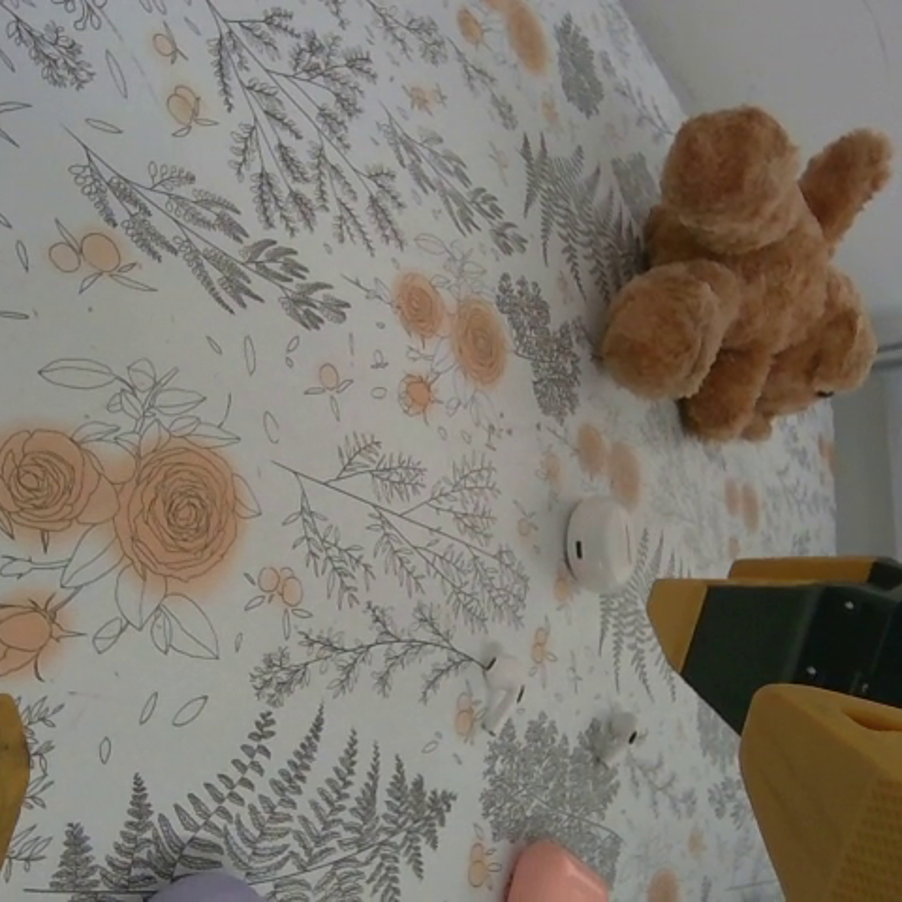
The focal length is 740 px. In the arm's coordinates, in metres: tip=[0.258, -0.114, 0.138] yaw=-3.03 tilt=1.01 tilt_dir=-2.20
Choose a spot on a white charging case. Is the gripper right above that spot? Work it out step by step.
White charging case: pixel (598, 545)
Going straight down, the gripper lands at: (2, 682)
Error right in the image ≈ 0.269 m
Error up in the image ≈ 0.049 m
Image right, in the arm's axes = (cos(yaw), sin(yaw)) = (cos(-3.03), sin(-3.03)) = (-0.994, -0.111)
Image up, in the arm's axes = (-sin(yaw), cos(yaw)) = (0.111, -0.994)
Move = error right × image right + error up × image up = 0.269 × (-0.994, -0.111) + 0.049 × (0.111, -0.994) = (-0.262, -0.079) m
New position = tip + move = (0.258, -0.114) + (-0.262, -0.079) = (-0.004, -0.193) m
Length of the move = √((-0.262)² + (-0.079)²) = 0.274 m
Lined up (within 0.02 m)? 0.274 ≥ 0.02, so no
